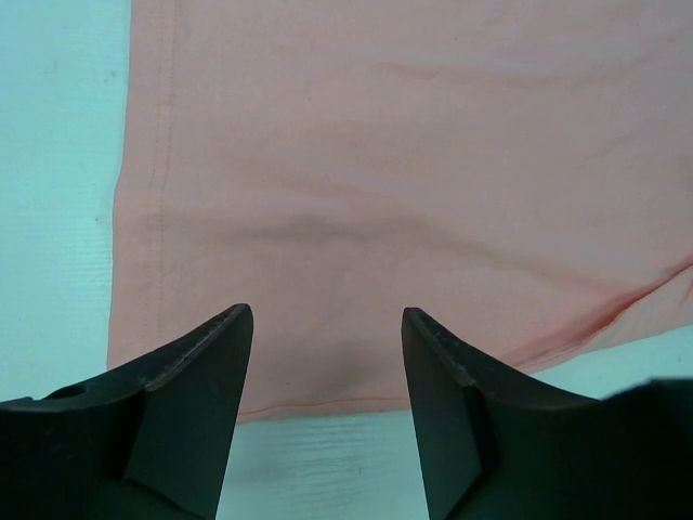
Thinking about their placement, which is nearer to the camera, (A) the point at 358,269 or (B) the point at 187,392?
(B) the point at 187,392

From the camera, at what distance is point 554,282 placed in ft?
0.857

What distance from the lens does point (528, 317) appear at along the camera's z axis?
255 millimetres

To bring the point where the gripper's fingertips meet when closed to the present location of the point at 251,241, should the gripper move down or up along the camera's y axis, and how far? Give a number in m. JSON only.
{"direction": "up", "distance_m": 0.031}

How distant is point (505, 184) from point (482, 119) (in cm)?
4.4

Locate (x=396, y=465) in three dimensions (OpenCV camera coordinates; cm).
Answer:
(3.0, 11.0, 23.3)

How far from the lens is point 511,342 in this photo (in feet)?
0.824

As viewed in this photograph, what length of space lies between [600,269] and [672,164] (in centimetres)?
9.9

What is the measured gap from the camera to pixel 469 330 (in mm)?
248

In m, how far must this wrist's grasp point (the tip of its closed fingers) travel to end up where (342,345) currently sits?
0.089

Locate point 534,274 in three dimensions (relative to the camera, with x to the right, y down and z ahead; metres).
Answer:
(0.118, 0.005, 0.260)

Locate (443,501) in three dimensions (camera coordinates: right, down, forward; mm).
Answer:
(23, 54, 97)

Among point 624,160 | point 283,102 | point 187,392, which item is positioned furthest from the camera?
point 624,160

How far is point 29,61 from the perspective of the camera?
0.738 feet

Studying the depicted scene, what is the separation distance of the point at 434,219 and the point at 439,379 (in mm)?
165

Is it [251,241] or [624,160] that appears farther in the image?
[624,160]

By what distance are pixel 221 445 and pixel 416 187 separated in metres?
0.185

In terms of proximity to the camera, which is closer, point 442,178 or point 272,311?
point 272,311

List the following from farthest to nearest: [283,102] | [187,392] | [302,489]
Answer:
[283,102] → [302,489] → [187,392]

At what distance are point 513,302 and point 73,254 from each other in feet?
0.812

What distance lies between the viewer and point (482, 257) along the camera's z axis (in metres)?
0.255

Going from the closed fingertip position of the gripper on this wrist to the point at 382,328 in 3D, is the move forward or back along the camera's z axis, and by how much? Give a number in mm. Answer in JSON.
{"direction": "forward", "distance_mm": 90}

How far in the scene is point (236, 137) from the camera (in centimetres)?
23.8

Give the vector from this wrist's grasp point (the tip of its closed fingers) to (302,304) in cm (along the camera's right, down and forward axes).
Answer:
(-1.7, 0.4, 8.4)

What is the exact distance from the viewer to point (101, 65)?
23.1cm

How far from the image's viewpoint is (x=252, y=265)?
0.231m

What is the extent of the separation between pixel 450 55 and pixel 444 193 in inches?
3.64
